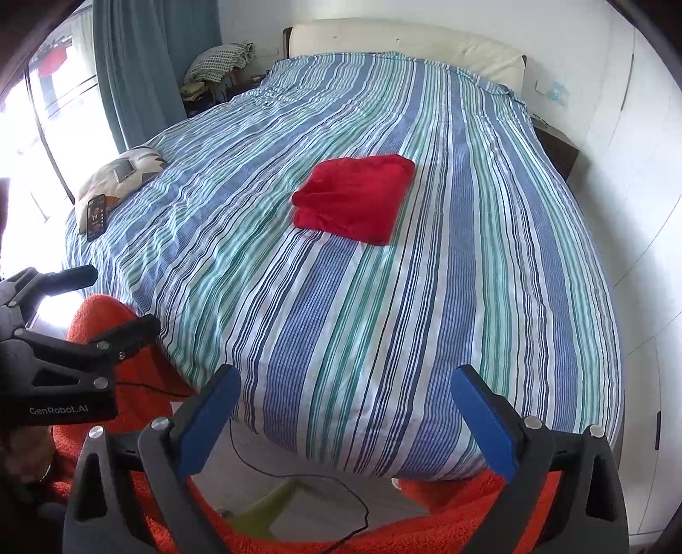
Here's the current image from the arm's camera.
In this image, the surface at (283, 260) is behind the surface at (210, 345) by roughly 0.059 metres.
A straight line from the surface at (284, 504) to the surface at (510, 330) would be 0.522 metres long.
The straight-line distance between the surface at (210, 345) and the surface at (283, 260) is 0.175 metres.
The depth of the surface at (368, 209) exceeds that of the surface at (510, 330) by 0.099 metres.
